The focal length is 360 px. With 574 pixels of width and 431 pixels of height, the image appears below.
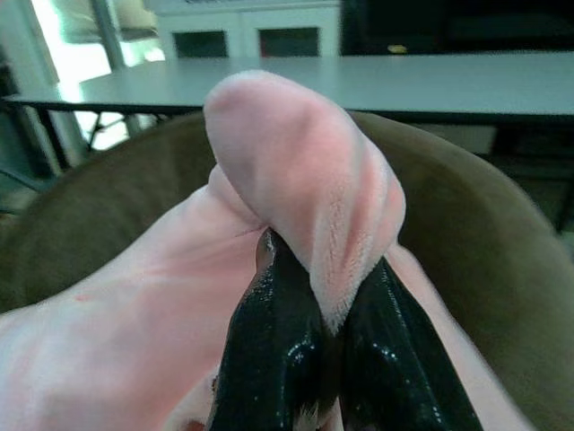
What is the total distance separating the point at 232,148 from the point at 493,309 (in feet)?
1.348

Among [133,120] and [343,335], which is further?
[133,120]

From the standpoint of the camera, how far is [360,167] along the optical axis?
0.225ft

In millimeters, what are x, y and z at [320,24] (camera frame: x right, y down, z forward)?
(109, -608, 1181)

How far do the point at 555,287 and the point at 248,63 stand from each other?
3.488 feet

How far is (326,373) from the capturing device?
0.212 feet

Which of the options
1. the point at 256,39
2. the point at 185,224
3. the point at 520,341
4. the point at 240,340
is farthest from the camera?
the point at 256,39

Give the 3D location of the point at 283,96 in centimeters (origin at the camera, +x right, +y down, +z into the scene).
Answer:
(-0.1, -2.3, 7.3)

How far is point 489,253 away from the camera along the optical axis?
0.419m

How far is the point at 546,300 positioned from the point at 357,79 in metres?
0.667

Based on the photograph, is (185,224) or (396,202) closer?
(396,202)

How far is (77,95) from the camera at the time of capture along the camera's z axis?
0.930 meters

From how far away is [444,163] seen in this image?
1.651 feet

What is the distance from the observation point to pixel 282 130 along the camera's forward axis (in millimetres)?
71

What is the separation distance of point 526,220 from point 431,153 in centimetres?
15.0

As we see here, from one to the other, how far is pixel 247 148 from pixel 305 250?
0.025 m

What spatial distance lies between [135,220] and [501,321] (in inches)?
21.65

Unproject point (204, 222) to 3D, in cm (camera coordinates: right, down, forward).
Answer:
(-3.0, 0.4, 13.4)

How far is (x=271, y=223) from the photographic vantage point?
7.5 centimetres

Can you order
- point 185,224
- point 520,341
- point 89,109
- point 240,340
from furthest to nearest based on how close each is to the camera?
1. point 89,109
2. point 520,341
3. point 185,224
4. point 240,340

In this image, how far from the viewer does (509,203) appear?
0.446 metres

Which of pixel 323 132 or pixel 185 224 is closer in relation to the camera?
pixel 323 132

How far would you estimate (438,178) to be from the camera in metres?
0.496
